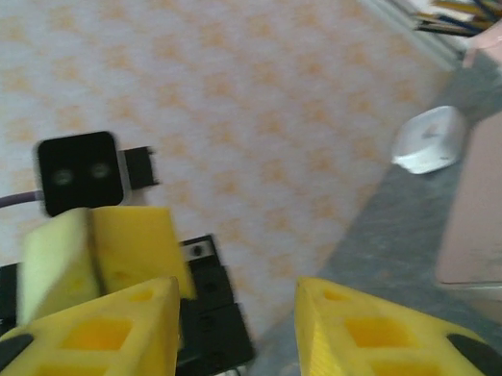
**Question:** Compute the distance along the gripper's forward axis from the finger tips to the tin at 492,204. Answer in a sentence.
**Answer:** Along the tool axis, the tin at 492,204 sits beyond the tool tip by 6.5 inches.

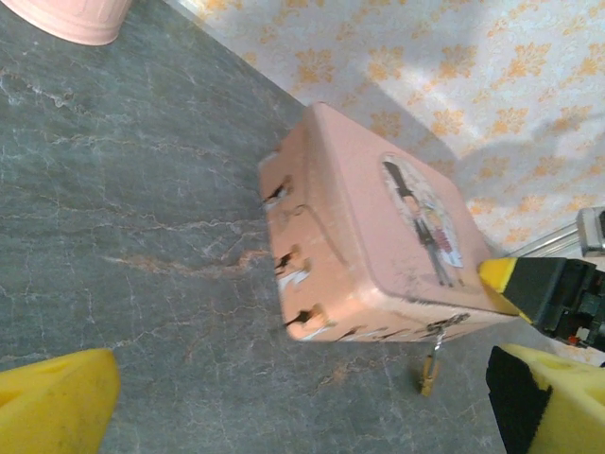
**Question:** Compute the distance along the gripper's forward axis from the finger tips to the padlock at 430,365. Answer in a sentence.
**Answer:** Along the tool axis, the padlock at 430,365 sits beyond the tool tip by 7.8 inches.

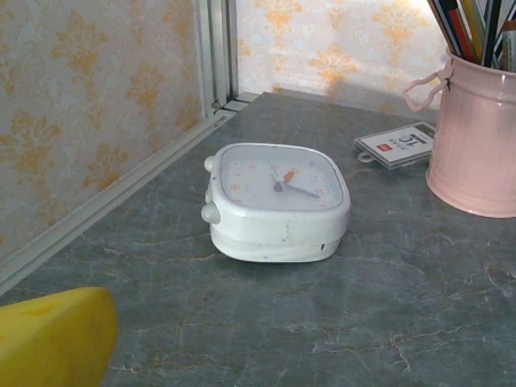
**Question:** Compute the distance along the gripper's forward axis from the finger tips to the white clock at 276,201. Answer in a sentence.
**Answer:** Along the tool axis, the white clock at 276,201 sits beyond the tool tip by 6.7 inches.

